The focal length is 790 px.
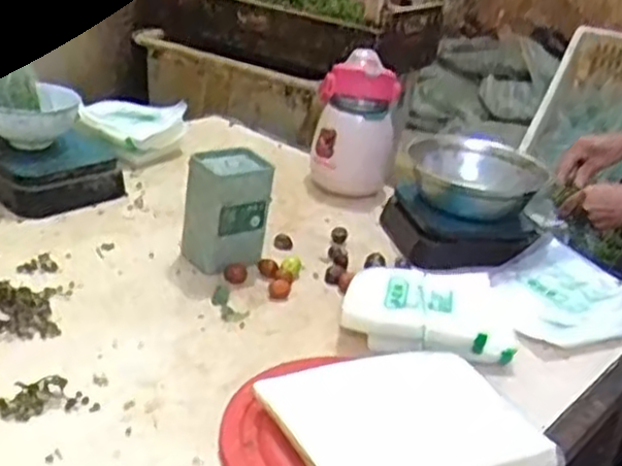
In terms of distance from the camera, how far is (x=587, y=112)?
1.764 metres

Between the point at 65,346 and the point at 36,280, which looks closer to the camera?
the point at 65,346

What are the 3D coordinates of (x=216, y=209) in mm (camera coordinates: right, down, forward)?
(-102, -25, 850)

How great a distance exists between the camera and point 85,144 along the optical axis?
1.083 meters

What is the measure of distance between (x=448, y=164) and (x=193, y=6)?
1.188 m

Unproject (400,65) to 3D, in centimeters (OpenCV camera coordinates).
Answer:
(25.2, -47.0, 221.2)

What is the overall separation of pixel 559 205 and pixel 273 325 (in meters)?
0.615

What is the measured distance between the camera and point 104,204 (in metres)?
1.008

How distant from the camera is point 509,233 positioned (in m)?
0.973

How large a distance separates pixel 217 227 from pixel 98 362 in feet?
0.701

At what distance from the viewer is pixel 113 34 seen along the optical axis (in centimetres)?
209.5

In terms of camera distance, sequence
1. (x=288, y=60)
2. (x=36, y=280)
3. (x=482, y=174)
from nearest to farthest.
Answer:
(x=36, y=280) < (x=482, y=174) < (x=288, y=60)

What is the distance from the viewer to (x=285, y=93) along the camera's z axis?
1.870 m

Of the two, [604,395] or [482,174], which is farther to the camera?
[482,174]

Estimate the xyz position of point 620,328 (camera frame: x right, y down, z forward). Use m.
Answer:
(0.345, 0.106, 0.880)

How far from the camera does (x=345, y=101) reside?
3.640 ft

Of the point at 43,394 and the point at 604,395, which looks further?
the point at 604,395

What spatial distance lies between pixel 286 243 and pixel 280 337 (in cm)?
21.4

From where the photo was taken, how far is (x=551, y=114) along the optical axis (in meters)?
1.868

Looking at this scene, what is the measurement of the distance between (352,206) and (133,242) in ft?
1.154

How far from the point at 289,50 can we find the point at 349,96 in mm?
897

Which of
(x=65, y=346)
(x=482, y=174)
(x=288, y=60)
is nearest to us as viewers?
(x=65, y=346)

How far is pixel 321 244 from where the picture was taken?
98.4cm
